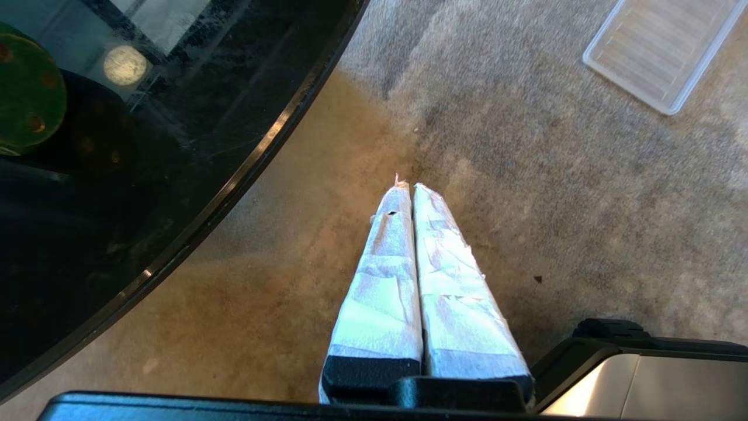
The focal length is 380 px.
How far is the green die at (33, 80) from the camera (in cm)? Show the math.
Actual size ≈ 4.8 cm
Endpoints: (33, 40), (33, 149)
Apparent size = 149 − 40 = 109 px
Depth = focal length × actual size ÷ apparent size = 380 × 4.8 ÷ 109 = 16.7 cm
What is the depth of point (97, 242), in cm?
18.6
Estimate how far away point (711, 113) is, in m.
0.653
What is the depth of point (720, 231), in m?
0.630
